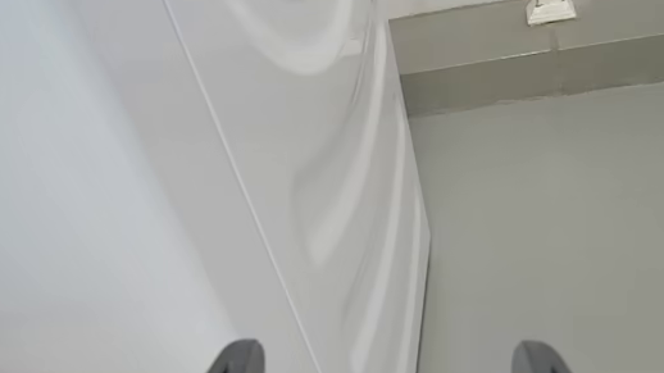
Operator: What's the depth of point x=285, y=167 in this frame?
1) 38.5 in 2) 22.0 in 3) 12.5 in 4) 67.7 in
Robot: 3
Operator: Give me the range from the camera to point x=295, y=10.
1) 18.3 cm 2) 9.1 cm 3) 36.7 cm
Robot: 3
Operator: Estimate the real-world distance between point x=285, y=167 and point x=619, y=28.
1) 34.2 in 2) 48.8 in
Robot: 1
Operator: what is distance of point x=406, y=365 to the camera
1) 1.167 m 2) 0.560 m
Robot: 2
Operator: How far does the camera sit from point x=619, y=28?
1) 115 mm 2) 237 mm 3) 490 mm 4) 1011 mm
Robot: 4
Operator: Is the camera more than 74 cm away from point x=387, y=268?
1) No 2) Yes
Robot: 1
